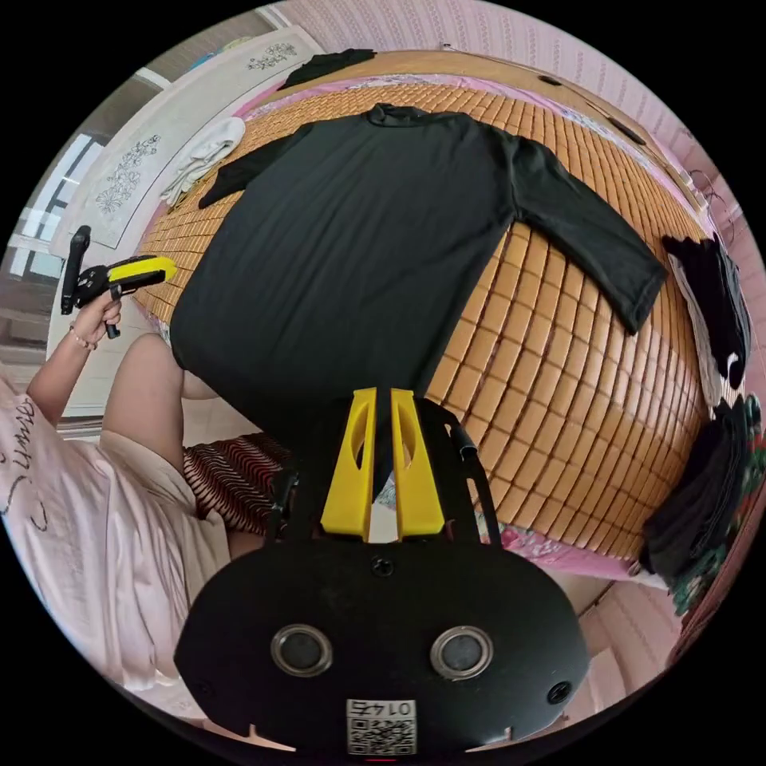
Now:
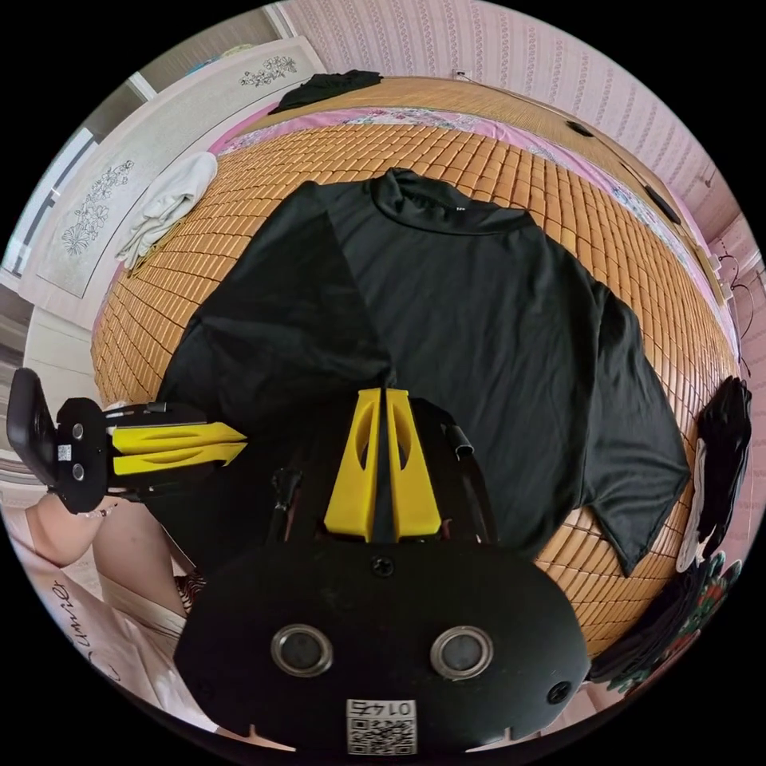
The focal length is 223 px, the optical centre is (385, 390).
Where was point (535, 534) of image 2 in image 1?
[490, 235]
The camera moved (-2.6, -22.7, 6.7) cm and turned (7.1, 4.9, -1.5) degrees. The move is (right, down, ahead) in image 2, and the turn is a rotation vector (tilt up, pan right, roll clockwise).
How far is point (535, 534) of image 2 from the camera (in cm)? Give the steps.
In image 1: (490, 235)
Lens distortion: too large to triangulate
Depth ≈ 12.4 cm
